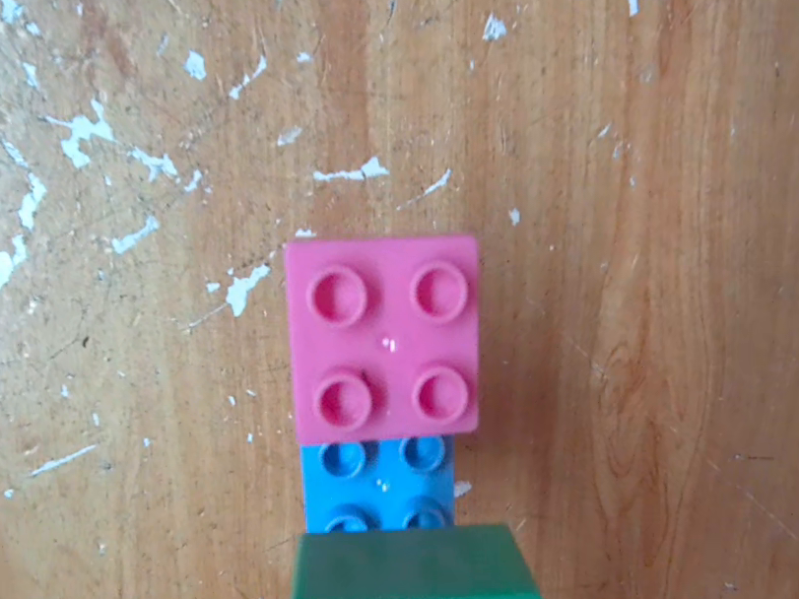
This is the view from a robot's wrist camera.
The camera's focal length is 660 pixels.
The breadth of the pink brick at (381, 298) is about 3 cm.
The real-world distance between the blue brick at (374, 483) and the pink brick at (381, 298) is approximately 3 cm.
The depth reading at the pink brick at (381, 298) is 9 cm.
